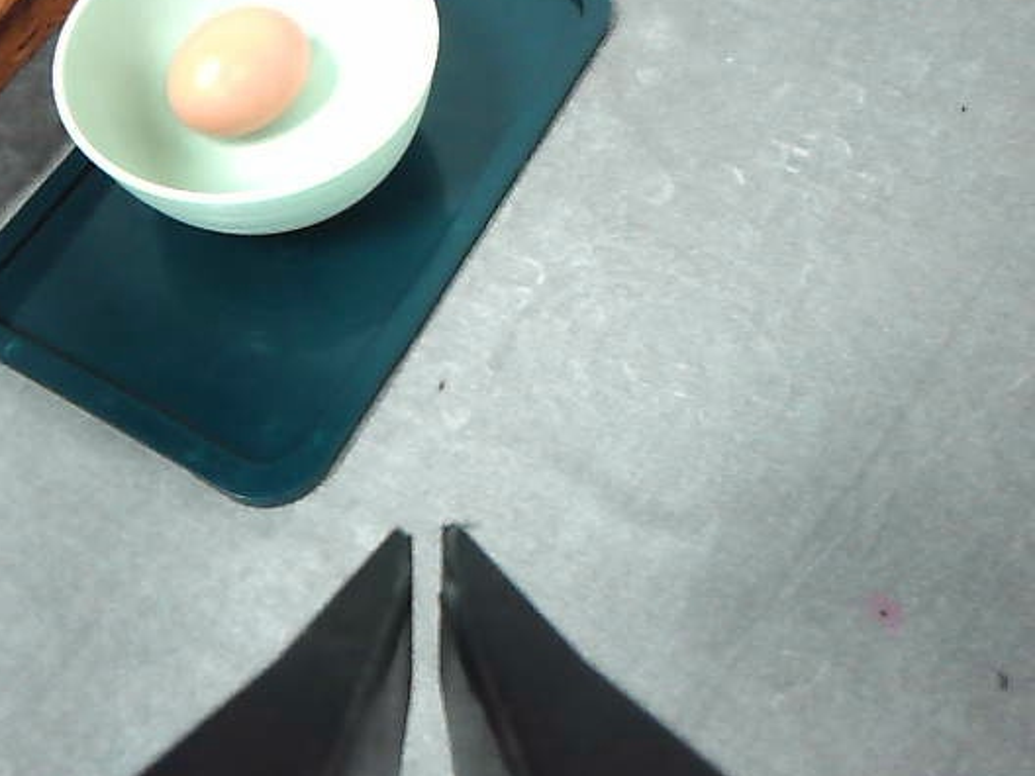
1. Does hugging the right side of the frame give more or less clearance from the dark tray at (x=240, y=351) than hugging the left side?
(A) less (B) more
B
2. Moving sideways, through which edge could the dark tray at (x=240, y=351) leave the frame only after the longer trip: right or left?
(A) right (B) left
A
